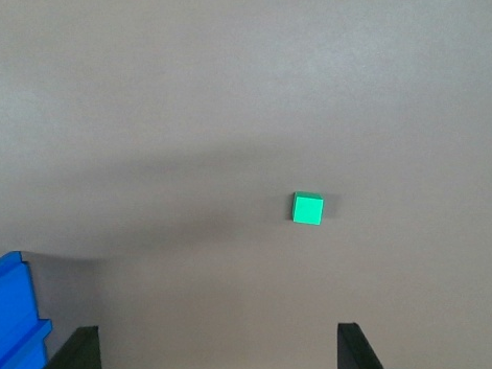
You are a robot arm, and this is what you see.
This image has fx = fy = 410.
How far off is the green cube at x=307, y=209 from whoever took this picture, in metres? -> 0.545 metres.
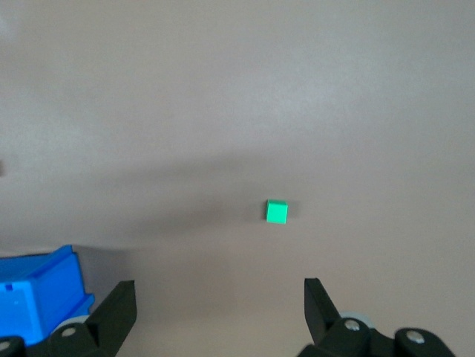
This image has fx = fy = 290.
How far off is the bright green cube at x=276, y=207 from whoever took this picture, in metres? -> 0.542 metres.
